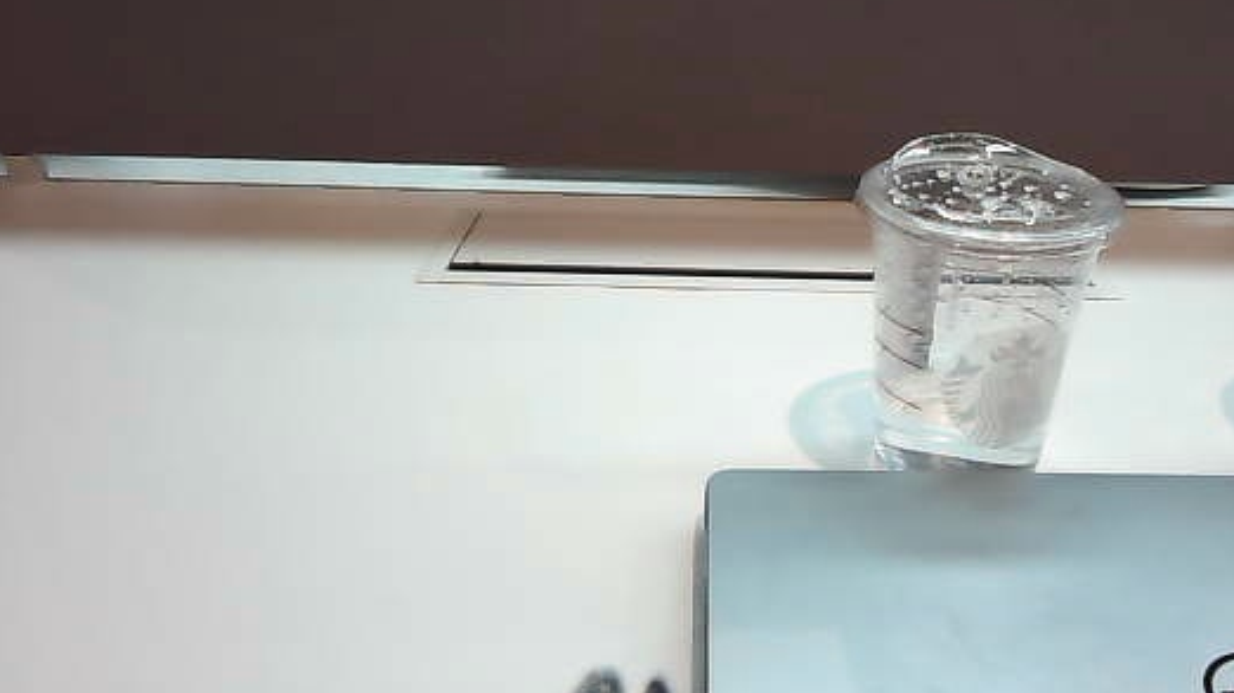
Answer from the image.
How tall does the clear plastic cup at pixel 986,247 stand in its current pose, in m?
0.127 m

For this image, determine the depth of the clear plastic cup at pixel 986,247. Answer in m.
0.367 m

